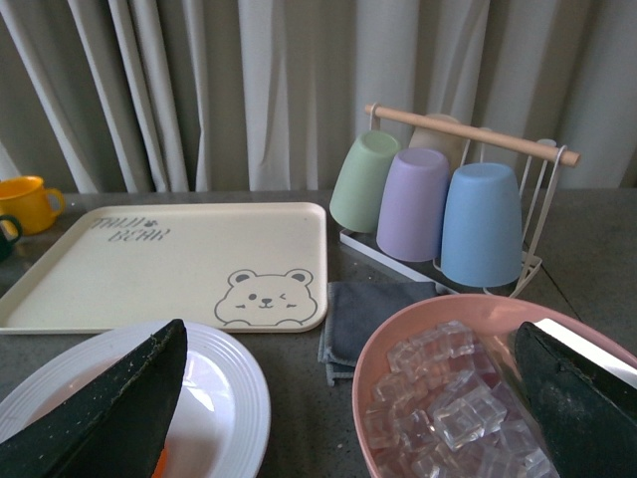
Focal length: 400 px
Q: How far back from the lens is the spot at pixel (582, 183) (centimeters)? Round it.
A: 69
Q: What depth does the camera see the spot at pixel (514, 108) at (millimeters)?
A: 602
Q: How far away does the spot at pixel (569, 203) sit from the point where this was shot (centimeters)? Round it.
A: 65
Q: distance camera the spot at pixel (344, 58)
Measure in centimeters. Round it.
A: 59
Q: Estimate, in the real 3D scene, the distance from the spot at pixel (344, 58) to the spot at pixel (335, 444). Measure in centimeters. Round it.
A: 52
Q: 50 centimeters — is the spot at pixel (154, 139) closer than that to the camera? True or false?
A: False
